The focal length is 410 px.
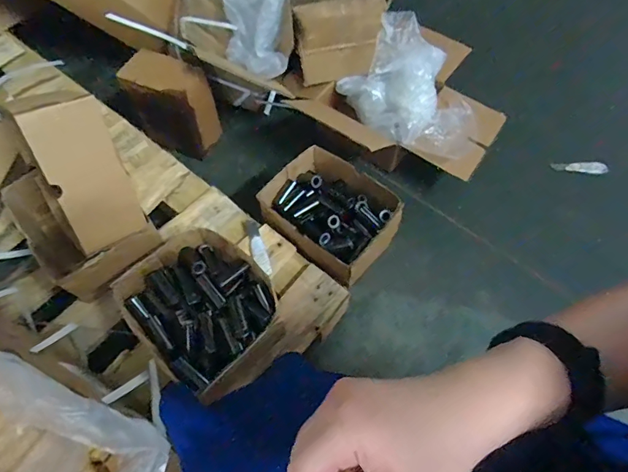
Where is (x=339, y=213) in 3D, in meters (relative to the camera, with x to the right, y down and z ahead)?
(0.043, -0.037, 0.689)

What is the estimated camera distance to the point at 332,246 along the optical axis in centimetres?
66.3

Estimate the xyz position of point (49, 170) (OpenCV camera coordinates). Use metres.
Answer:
(-0.325, -0.080, 0.511)

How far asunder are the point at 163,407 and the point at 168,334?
0.10m

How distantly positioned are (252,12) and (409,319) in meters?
0.69

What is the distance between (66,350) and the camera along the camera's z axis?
1.952 ft

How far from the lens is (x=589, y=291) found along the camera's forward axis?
0.74m

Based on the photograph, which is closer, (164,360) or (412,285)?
(164,360)

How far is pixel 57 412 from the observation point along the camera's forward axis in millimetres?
350

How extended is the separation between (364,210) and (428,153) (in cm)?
22.4

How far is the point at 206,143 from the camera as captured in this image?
87.4 cm

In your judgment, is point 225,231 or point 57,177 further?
point 225,231

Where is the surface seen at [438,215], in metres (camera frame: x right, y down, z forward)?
(0.265, -0.044, 0.867)

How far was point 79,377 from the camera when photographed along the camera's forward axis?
49.1cm

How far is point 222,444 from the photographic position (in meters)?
0.48

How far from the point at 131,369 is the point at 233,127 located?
0.54m

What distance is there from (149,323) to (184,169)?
12.21 inches

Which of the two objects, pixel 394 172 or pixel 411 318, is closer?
pixel 411 318

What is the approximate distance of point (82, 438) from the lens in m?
0.35

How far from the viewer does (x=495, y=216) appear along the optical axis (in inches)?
31.32

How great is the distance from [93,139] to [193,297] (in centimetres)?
24.2

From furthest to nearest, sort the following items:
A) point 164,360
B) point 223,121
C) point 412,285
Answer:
1. point 223,121
2. point 412,285
3. point 164,360

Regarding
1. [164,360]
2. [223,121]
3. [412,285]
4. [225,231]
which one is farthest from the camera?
[223,121]
